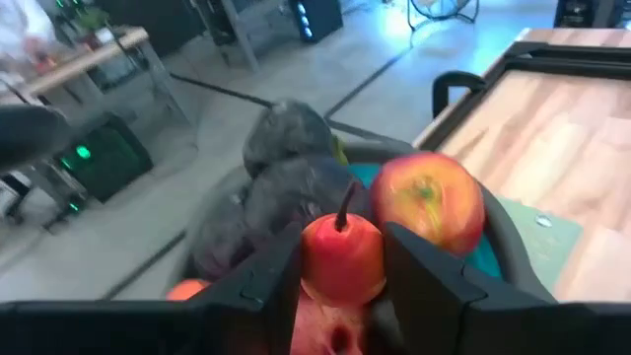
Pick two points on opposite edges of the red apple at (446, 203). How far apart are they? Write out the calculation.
True span: about 4.9 cm
Edges: (376, 177), (485, 218)
Span in the image = sqrt((485 - 376)^2 + (218 - 177)^2) = 116 px
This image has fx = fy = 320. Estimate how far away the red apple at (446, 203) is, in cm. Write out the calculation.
Depth = focal length * true span / span in the image = 320 * 4.9 / 116 = 13.5 cm
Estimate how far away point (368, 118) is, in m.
2.21
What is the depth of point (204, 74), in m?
3.80
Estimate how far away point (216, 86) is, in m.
3.44
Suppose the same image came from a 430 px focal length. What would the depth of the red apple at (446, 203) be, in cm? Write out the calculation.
Depth = focal length * true span / span in the image = 430 * 4.9 / 116 = 18.2 cm
